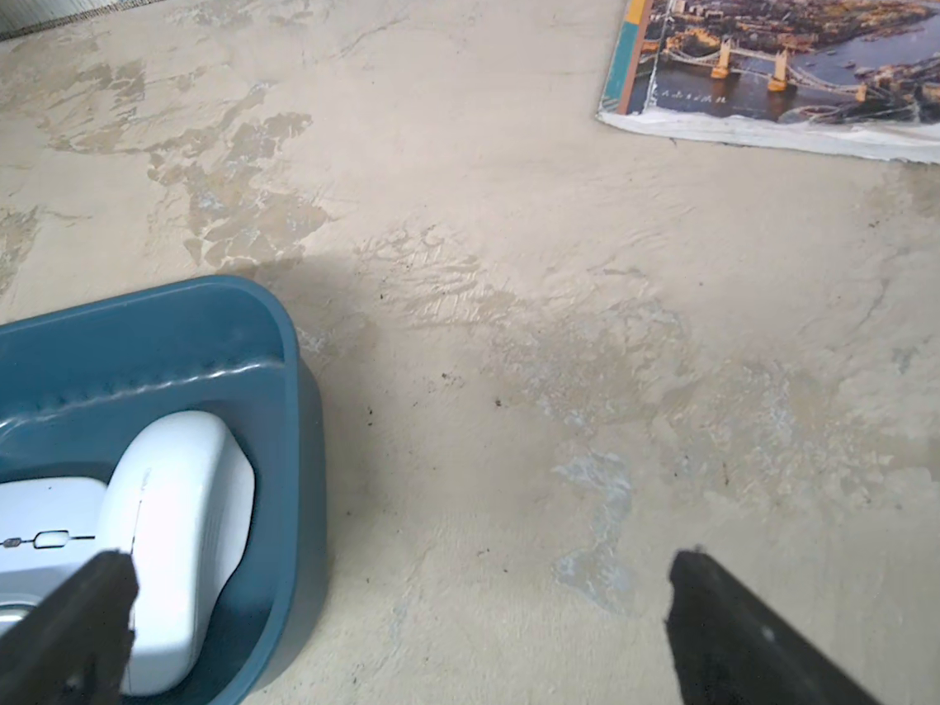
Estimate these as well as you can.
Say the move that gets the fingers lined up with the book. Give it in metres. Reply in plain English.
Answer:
Roughly 0.23 m to the right and 0.06 m up.
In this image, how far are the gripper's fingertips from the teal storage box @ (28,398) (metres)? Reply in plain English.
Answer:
Looks like 0.31 m.
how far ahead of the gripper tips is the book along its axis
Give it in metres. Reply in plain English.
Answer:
It's 0.28 m.
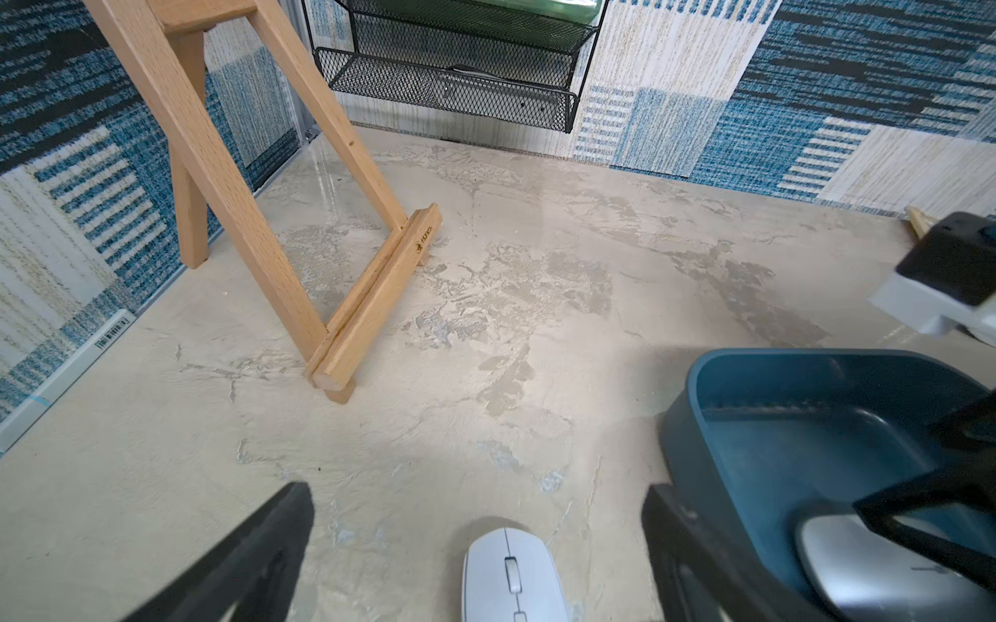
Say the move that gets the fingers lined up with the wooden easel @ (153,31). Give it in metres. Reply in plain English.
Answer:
Roughly 0.15 m to the left and 0.12 m up.
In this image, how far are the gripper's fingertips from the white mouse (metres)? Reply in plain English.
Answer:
Looks like 0.13 m.
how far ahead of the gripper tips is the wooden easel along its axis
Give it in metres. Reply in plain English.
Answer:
It's 0.13 m.
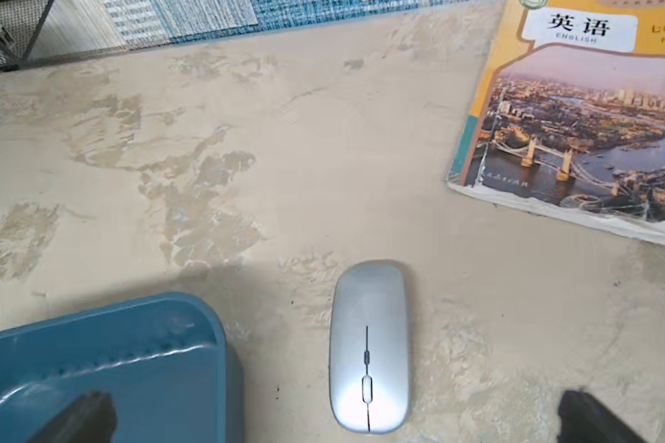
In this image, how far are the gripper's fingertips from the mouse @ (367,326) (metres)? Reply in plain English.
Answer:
Looks like 0.25 m.
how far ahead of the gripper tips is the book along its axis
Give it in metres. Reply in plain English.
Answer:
It's 0.29 m.
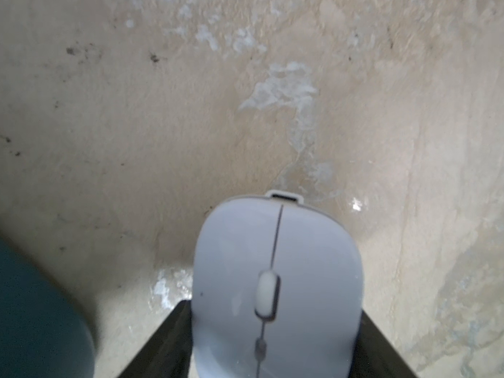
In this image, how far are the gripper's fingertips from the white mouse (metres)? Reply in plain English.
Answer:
Looks like 0.03 m.
